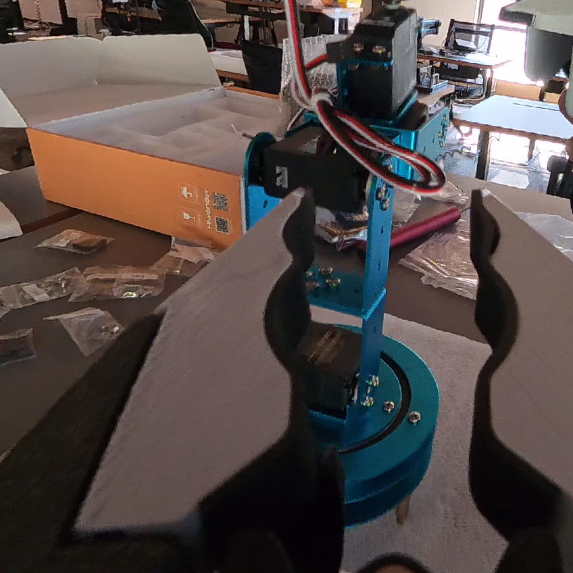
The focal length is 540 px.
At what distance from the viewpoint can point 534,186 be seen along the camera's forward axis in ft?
12.15

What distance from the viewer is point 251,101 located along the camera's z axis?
859 millimetres

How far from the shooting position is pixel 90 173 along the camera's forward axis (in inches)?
24.96

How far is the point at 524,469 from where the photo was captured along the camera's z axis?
65 millimetres

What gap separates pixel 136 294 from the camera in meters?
0.51

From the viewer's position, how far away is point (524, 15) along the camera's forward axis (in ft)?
0.71

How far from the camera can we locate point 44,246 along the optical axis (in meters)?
0.59

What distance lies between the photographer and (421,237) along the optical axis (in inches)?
23.73

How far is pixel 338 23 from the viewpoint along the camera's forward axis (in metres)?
4.69
